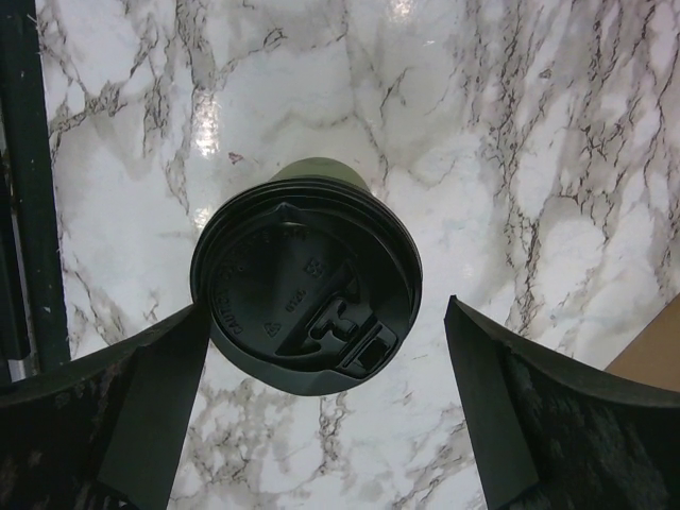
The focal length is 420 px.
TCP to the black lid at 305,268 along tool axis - 0.4 inches.
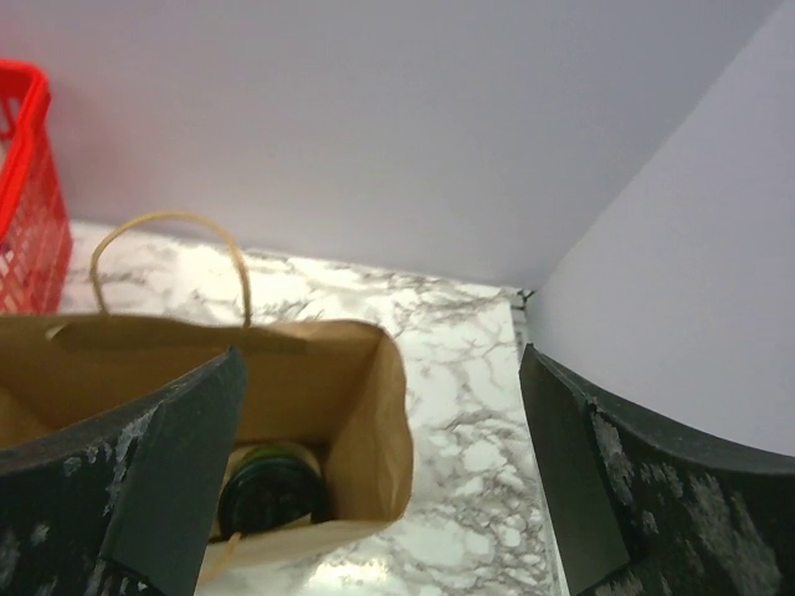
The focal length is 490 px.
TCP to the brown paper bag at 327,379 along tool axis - 5.0 inches.
